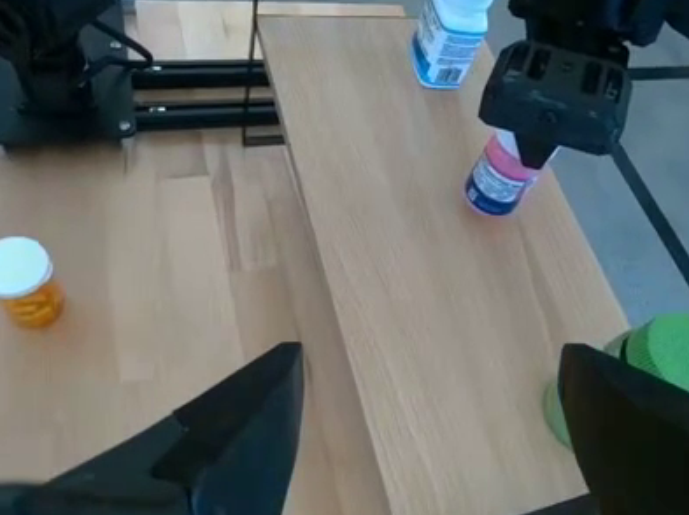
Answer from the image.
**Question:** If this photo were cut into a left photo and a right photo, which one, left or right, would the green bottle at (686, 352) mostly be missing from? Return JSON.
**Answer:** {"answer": "left"}

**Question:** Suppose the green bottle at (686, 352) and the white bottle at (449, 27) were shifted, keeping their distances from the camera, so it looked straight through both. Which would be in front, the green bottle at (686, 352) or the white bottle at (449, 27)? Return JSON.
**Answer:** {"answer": "the green bottle"}

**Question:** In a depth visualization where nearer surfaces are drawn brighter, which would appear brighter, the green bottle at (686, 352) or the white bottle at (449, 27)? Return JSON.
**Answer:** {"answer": "the green bottle"}

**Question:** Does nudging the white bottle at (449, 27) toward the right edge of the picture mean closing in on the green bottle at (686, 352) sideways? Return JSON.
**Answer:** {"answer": "yes"}

